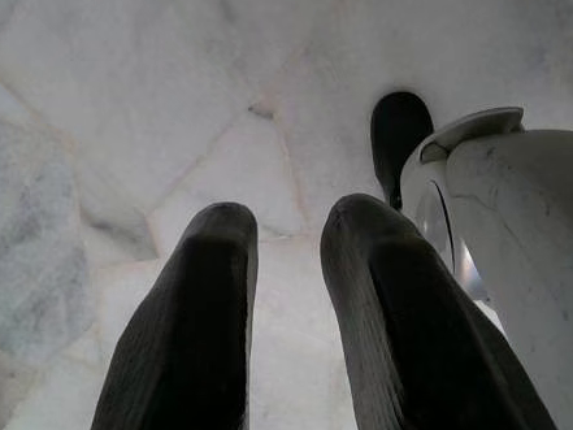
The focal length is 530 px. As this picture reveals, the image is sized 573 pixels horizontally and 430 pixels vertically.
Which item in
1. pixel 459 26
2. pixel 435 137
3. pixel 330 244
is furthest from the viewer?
pixel 459 26

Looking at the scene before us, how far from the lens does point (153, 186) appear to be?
0.65m

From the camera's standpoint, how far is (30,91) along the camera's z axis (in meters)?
0.63

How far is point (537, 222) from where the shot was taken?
0.16 meters

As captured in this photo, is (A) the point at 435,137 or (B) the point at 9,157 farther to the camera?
(B) the point at 9,157

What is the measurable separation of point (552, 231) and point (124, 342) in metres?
0.12

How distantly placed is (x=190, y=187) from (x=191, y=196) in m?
0.01

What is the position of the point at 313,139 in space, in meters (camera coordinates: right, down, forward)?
(0.031, -0.088, 0.616)

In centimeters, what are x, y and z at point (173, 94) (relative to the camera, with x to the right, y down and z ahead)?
(-13.6, -14.4, 61.9)

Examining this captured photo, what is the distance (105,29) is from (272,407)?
1.688ft

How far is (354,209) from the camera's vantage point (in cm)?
9.0

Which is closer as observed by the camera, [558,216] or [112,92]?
[558,216]

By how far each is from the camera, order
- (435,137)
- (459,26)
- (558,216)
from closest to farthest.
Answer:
(558,216)
(435,137)
(459,26)

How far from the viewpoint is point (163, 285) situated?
7.1 cm

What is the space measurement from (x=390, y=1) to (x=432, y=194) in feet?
1.18

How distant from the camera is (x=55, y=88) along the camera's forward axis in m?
0.63

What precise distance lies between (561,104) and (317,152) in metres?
0.27

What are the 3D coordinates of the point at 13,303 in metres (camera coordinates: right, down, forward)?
(-0.370, 0.120, 0.699)

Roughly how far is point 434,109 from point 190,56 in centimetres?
28.7

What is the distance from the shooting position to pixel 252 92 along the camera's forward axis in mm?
610

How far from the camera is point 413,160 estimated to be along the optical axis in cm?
45.8

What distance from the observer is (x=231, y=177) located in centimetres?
63.4
